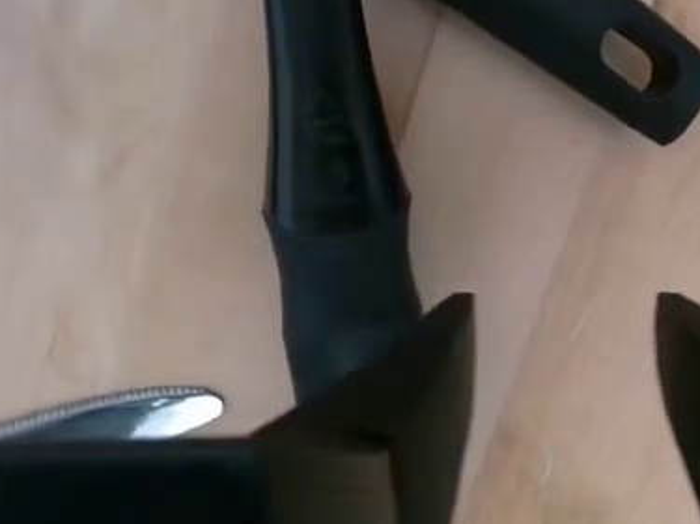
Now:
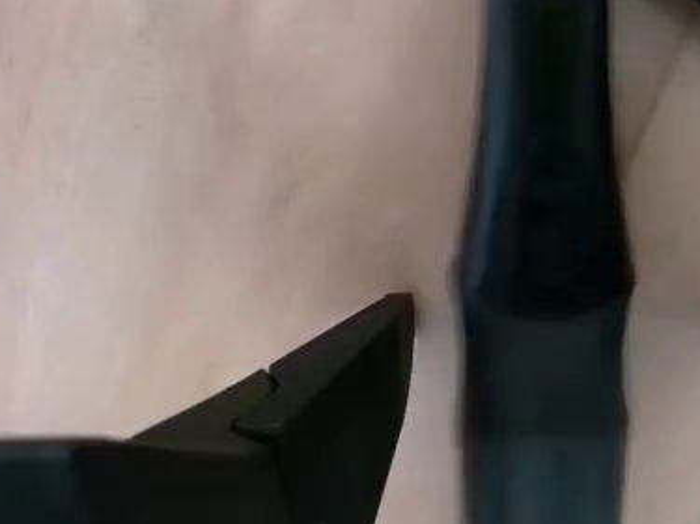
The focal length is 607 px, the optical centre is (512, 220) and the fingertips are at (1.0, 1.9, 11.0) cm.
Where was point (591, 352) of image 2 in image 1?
[373, 260]
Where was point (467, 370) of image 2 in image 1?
[283, 288]
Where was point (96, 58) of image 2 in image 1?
out of view
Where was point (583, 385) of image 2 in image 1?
[370, 285]
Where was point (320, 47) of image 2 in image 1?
[136, 38]
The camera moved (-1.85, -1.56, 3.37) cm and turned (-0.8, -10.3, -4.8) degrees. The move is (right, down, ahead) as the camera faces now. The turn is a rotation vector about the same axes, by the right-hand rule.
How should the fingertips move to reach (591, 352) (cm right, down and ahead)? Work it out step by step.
Match in image 1: (373, 260)
Lens distortion: small
Without the rotation = (373, 260) rotated by (0.8, 10.3, 4.8) degrees = (482, 244)
Disparity in x = 482 - 591 = -109 px
Pixels from centre = 482 - 512 = -30 px
Depth = (focal length × move right - pixels from centre × move ahead) / disparity = (607 × (-1.85) - (-30) × 3.37) / (-109) = (-1122.95 - (-101.1)) / (-109) = -1021.85 / (-109) = 9.4 cm
Right of the camera = (x - centre x) × depth / focal length = (591 - 512) × 9.4 / 607 = 1.2 cm
Down from the camera = (y - centre y) × depth / focal length = (352 - 220) × 9.4 / 607 = 2.0 cm
From the fingertips = (right, down, depth) - fingertips = (1.2, 2.0, 9.4) - (1.0, 1.9, 11.0) = (0.2, 0.1, -1.6) cm
Between the fingers? yes
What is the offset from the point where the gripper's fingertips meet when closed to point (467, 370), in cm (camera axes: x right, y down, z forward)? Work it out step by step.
Match in image 1: (283, 288)
Lens distortion: small
Without the rotation = (283, 288) rotated by (0.8, 10.3, 4.8) degrees = (397, 262)
Disparity in y = 262 - 370 = -108 px
Pixels from centre = 262 - 220 = 42 px
Depth = (focal length × move down - pixels from centre × move ahead) / disparity = (607 × (-1.56) - 42 × 3.37) / (-108) = (-946.92 - 141.54) / (-108) = -1088.46 / (-108) = 10.1 cm
Right of the camera = (x - centre x) × depth / focal length = (467 - 512) × 10.1 / 607 = -0.7 cm
Down from the camera = (y - centre y) × depth / focal length = (370 - 220) × 10.1 / 607 = 2.5 cm
From the fingertips = (right, down, depth) - fingertips = (-0.7, 2.5, 10.1) - (1.0, 1.9, 11.0) = (-1.7, 0.6, -0.9) cm
Between the fingers? yes
